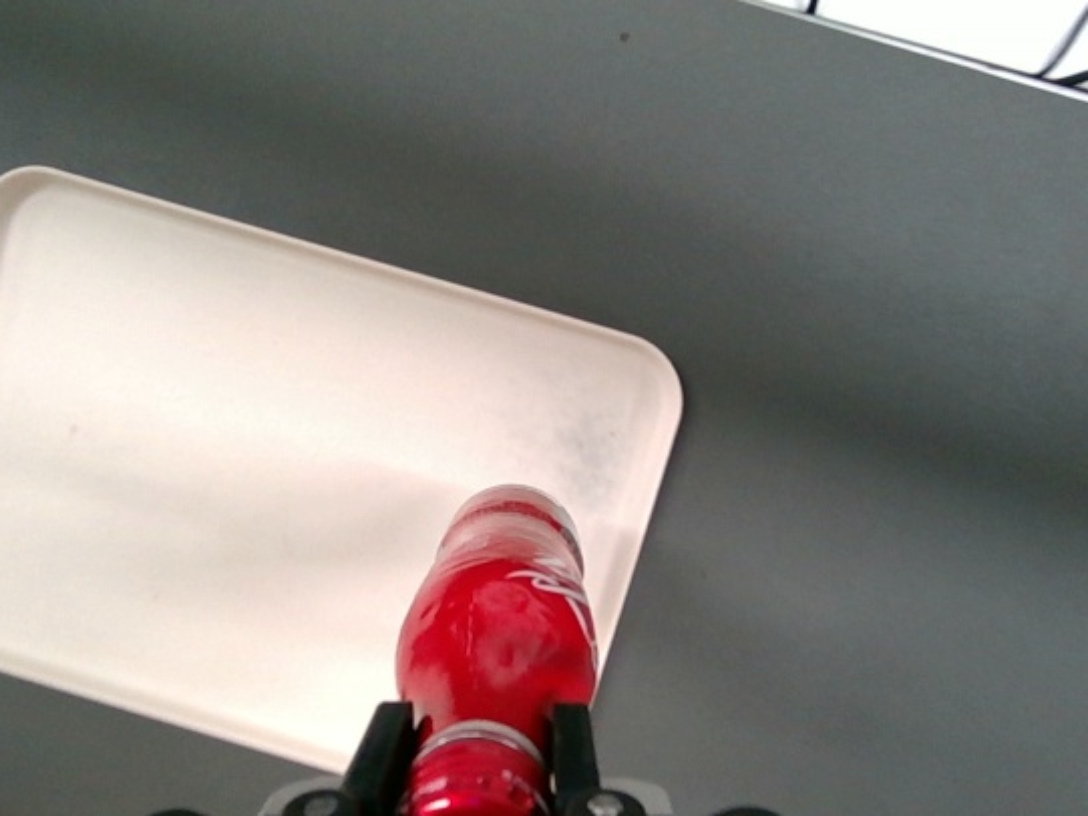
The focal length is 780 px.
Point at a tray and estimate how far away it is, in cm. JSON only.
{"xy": [190, 459], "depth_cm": 41.7}
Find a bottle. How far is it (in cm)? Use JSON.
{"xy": [493, 632], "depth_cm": 16.8}
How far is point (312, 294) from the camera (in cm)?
40.8
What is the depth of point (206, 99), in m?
0.401
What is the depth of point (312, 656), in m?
0.425
